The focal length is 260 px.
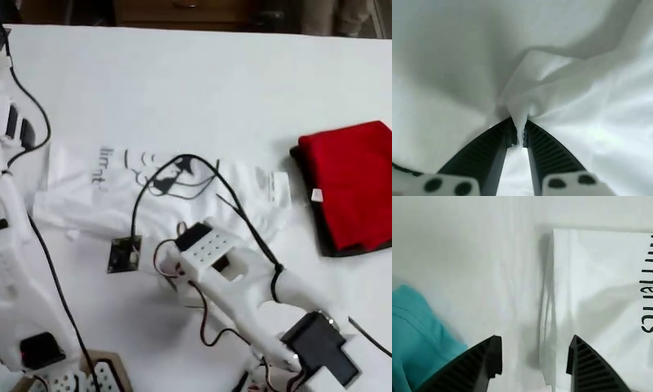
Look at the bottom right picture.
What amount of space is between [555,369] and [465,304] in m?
0.098

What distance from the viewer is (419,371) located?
0.193m

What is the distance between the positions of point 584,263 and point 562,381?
0.104 metres

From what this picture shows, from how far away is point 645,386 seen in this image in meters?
0.227

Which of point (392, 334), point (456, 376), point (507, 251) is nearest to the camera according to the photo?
point (456, 376)

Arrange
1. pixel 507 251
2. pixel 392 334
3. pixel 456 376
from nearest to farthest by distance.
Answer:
1. pixel 456 376
2. pixel 392 334
3. pixel 507 251

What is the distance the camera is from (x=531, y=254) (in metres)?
0.212

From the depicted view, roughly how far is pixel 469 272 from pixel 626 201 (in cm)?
13.3

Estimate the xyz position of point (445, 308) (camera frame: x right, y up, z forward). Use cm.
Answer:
(-6.6, -1.2, 22.2)

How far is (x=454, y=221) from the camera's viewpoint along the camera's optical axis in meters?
0.210

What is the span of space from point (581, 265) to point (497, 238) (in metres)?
0.071

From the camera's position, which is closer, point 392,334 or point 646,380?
point 392,334

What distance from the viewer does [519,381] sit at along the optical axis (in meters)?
0.232

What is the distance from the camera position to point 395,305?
0.623 feet

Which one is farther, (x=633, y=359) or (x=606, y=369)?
(x=633, y=359)

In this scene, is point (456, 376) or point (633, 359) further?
point (633, 359)

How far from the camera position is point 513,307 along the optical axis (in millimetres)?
220

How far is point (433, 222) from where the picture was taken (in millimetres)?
211

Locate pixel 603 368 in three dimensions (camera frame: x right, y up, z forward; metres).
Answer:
(0.032, -0.030, 0.104)

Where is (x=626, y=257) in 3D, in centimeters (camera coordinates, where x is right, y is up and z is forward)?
(8.1, 2.9, 21.0)

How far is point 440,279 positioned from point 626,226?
155 millimetres

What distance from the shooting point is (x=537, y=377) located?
23.0 cm

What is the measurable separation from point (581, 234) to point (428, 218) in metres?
0.123
